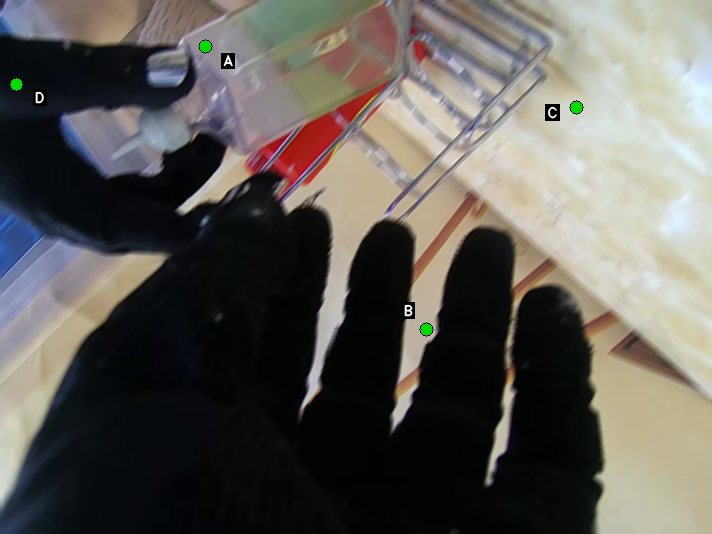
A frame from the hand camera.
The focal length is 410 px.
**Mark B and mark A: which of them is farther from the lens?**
mark B

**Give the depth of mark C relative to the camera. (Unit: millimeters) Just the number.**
196

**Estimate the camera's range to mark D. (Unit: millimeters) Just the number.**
133

